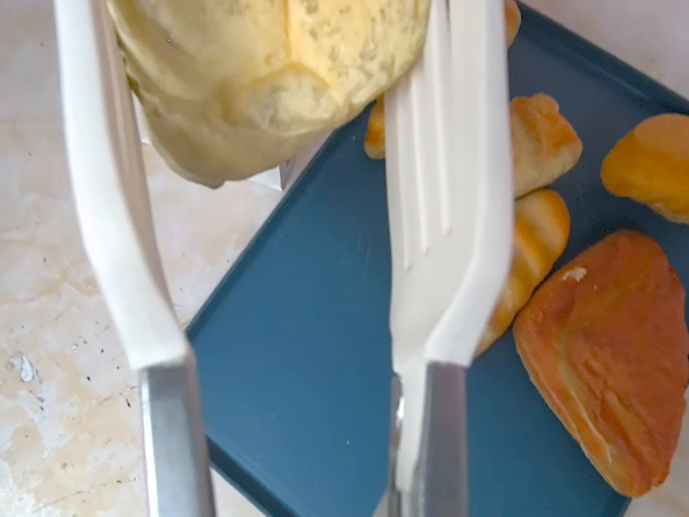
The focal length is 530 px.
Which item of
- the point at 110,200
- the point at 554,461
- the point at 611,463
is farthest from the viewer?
the point at 554,461

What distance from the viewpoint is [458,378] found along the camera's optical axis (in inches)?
3.26

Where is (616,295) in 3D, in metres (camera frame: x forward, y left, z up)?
(0.323, -0.160, -0.021)

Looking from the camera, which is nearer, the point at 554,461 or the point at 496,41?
the point at 496,41

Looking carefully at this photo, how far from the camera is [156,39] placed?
9.4 centimetres

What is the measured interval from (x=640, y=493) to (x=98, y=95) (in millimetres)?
336

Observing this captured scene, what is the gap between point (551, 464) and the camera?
0.326 meters

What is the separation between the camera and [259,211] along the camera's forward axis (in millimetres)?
369

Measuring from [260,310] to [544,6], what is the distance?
0.315 metres

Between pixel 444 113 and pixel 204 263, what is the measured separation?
0.931ft

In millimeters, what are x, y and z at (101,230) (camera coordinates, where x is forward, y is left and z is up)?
(65, 31, 3)

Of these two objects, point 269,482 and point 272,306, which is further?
point 272,306

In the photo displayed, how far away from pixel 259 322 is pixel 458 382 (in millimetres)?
270

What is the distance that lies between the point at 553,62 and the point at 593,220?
0.120 meters

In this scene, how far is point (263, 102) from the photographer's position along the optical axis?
0.103 m

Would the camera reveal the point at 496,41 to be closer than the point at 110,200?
No

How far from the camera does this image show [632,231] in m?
0.350

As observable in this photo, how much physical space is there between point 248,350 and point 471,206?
0.898ft

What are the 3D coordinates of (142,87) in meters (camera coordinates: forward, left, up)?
(0.097, 0.038, 0.030)

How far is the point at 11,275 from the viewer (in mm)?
346

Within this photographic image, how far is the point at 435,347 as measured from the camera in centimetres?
8.3

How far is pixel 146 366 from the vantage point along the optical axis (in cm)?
6.8

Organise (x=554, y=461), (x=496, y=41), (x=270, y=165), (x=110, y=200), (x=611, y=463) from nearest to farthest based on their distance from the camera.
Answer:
(x=110, y=200) < (x=496, y=41) < (x=270, y=165) < (x=611, y=463) < (x=554, y=461)
